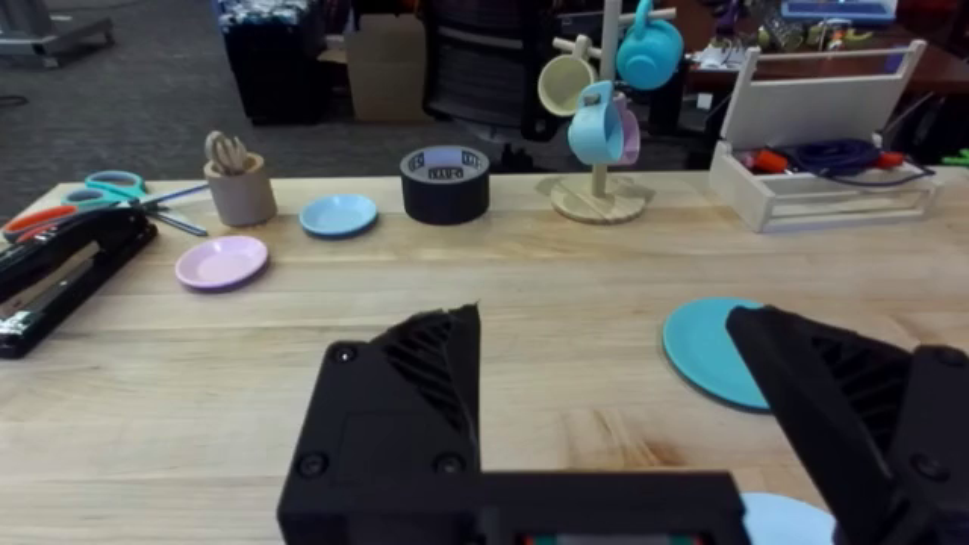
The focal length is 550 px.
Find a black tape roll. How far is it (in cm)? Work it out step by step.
Position in the image: (445, 168)
Edge pixels: (403, 185), (488, 185)
Apparent size = 488 − 403 = 85 px
Real size ≈ 8.7 cm
Depth = focal length × real size ÷ apparent size = 550 × 8.7 ÷ 85 = 56.3 cm
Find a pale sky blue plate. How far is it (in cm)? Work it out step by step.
Position in the image: (341, 214)
Edge pixels: (300, 215), (376, 215)
Apparent size = 376 − 300 = 76 px
Real size ≈ 7.9 cm
Depth = focal length × real size ÷ apparent size = 550 × 7.9 ÷ 76 = 57.2 cm
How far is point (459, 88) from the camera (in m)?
1.59
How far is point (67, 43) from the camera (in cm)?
370.7
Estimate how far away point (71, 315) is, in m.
0.46
